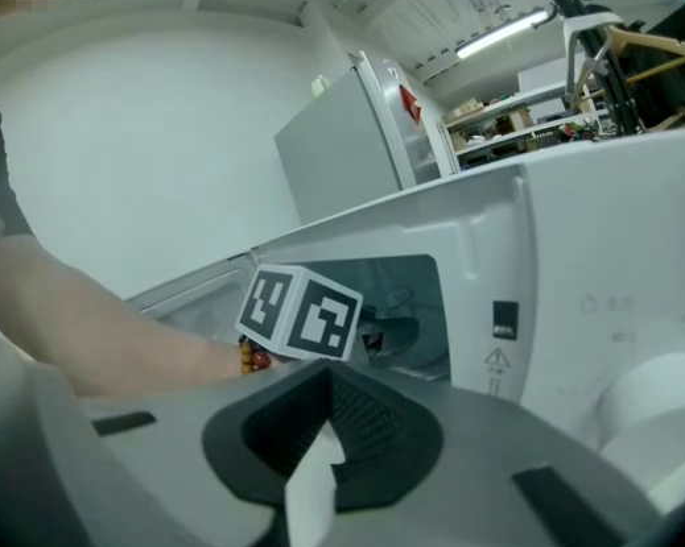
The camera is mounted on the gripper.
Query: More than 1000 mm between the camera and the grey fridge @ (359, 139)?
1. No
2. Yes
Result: 1
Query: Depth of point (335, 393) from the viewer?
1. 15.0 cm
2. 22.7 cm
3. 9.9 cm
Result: 3
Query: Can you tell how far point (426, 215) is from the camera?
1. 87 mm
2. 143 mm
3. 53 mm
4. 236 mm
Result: 1
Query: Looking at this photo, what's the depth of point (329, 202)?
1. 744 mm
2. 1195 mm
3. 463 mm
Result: 1
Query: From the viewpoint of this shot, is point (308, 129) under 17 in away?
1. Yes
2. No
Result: 2
